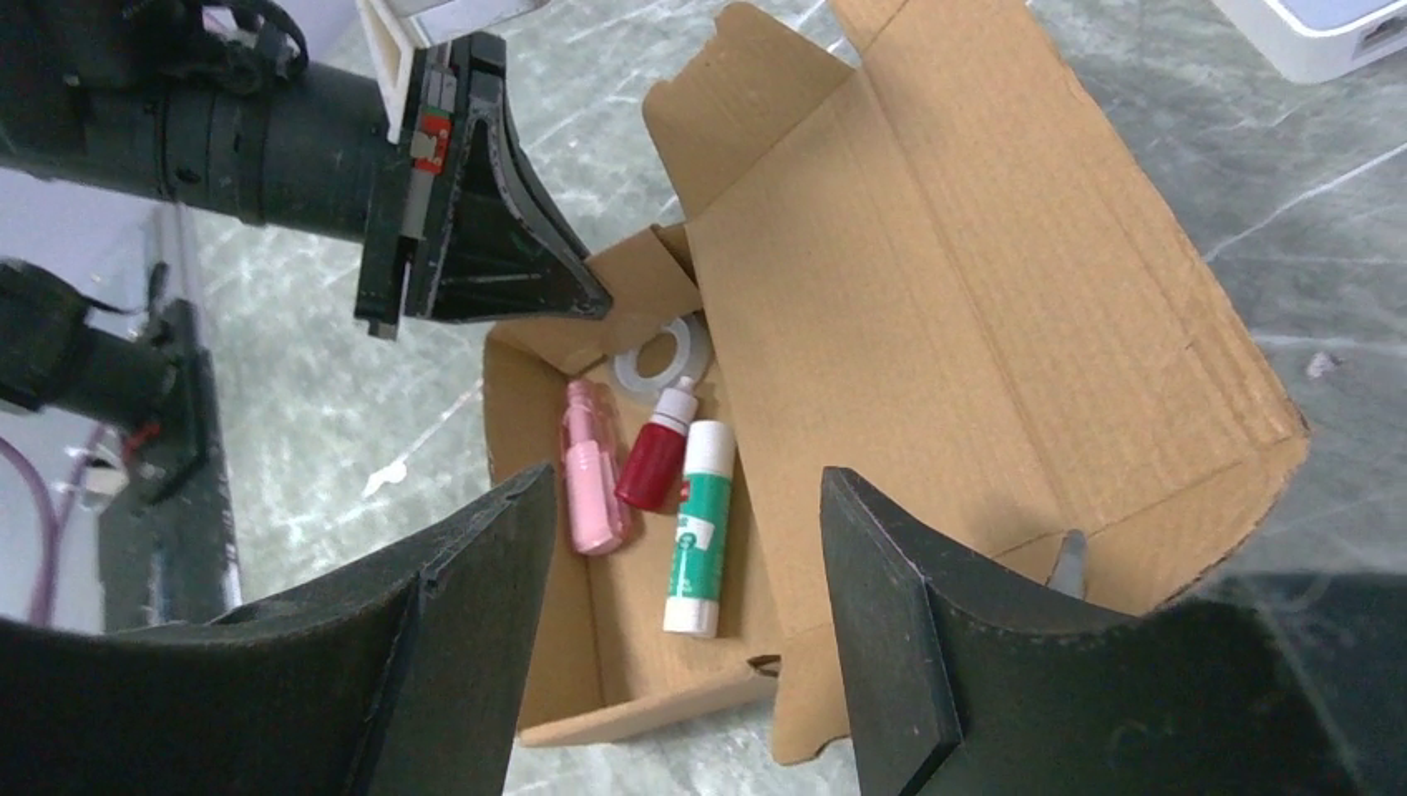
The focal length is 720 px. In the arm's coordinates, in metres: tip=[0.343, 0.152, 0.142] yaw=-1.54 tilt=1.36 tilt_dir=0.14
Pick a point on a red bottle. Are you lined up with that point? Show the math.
Red bottle: at (657, 455)
Spot straight below the gripper: (864, 598)
Gap right in the image ≈ -0.076 m
Gap up in the image ≈ 0.060 m
Image right, in the arm's axes = (cos(yaw), sin(yaw)) = (cos(-1.54), sin(-1.54)) = (0.031, -1.000)
Image up, in the arm's axes = (-sin(yaw), cos(yaw)) = (1.000, 0.031)
Move = gap right × image right + gap up × image up = -0.076 × (0.031, -1.000) + 0.060 × (1.000, 0.031) = (0.058, 0.078) m
New position = tip + move = (0.343, 0.152) + (0.058, 0.078) = (0.401, 0.230) m
Length of the move = √(0.058² + 0.078²) = 0.097 m
Lined up (within 0.02 m)? 0.097 ≥ 0.02, so no
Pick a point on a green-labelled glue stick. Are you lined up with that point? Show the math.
Green-labelled glue stick: at (701, 534)
Spot straight below the gripper: (864, 598)
Gap right in the image ≈ -0.055 m
Gap up in the image ≈ 0.025 m
Image right, in the arm's axes = (cos(yaw), sin(yaw)) = (cos(-1.54), sin(-1.54)) = (0.031, -1.000)
Image up, in the arm's axes = (-sin(yaw), cos(yaw)) = (1.000, 0.031)
Move = gap right × image right + gap up × image up = -0.055 × (0.031, -1.000) + 0.025 × (1.000, 0.031) = (0.023, 0.056) m
New position = tip + move = (0.343, 0.152) + (0.023, 0.056) = (0.366, 0.208) m
Length of the move = √(0.023² + 0.056²) = 0.061 m
Lined up (within 0.02 m)? 0.061 ≥ 0.02, so no
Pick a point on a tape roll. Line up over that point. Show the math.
Tape roll: at (691, 360)
Spot straight below the gripper: (864, 598)
Gap right in the image ≈ -0.068 m
Gap up in the image ≈ 0.108 m
Image right, in the arm's axes = (cos(yaw), sin(yaw)) = (cos(-1.54), sin(-1.54)) = (0.031, -1.000)
Image up, in the arm's axes = (-sin(yaw), cos(yaw)) = (1.000, 0.031)
Move = gap right × image right + gap up × image up = -0.068 × (0.031, -1.000) + 0.108 × (1.000, 0.031) = (0.106, 0.071) m
New position = tip + move = (0.343, 0.152) + (0.106, 0.071) = (0.449, 0.223) m
Length of the move = √(0.106² + 0.071²) = 0.128 m
Lined up already (within 0.02 m)? 0.128 ≥ 0.02, so no
